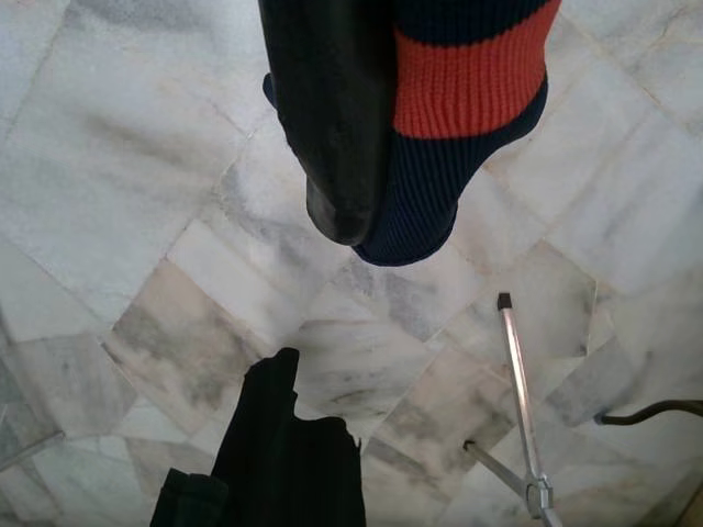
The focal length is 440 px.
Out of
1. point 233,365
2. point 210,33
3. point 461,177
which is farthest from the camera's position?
point 233,365

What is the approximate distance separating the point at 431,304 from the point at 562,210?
303 millimetres

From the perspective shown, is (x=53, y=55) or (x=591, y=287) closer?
(x=53, y=55)

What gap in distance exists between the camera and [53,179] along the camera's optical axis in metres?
0.774

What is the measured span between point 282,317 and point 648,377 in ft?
2.708

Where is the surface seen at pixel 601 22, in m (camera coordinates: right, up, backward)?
(0.388, 0.380, -0.678)

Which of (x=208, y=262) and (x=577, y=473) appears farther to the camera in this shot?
(x=577, y=473)

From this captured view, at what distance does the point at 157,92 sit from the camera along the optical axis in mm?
709

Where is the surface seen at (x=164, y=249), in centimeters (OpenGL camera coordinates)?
(-36.0, 3.3, -83.6)

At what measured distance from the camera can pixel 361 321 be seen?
0.909m

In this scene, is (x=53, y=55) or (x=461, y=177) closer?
(x=461, y=177)

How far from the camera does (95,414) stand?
1.040 meters

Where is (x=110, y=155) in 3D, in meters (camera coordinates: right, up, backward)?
(-0.419, 0.193, -0.753)

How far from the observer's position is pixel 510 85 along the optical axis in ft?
0.199

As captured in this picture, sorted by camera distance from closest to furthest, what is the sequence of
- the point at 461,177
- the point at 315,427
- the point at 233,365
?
the point at 461,177
the point at 315,427
the point at 233,365

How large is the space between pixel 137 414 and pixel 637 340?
1.149 m

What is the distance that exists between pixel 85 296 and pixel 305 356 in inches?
18.40

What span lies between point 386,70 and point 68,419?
1.272 meters

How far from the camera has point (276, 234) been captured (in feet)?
2.710

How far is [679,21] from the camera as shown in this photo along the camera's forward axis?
2.218 feet

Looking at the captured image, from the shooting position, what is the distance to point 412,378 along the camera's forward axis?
0.976 metres

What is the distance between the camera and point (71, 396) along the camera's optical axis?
1012 mm

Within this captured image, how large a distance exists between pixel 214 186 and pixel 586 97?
64.8 cm
